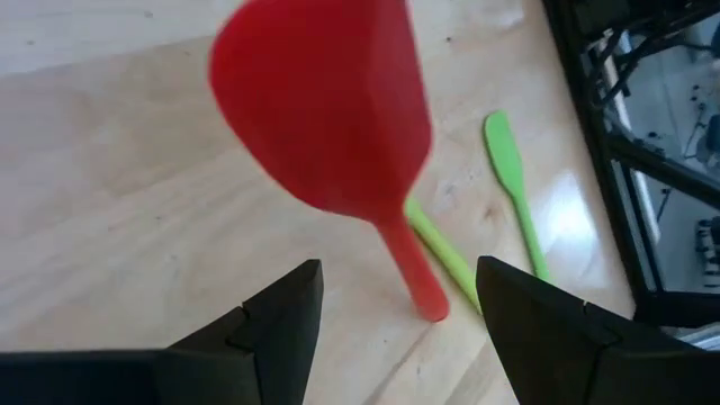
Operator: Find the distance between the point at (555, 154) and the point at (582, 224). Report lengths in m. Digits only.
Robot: 0.084
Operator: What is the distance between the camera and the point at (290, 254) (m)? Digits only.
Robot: 0.164
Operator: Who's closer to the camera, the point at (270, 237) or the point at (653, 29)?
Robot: point at (270, 237)
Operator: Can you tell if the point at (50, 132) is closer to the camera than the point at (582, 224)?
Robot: yep
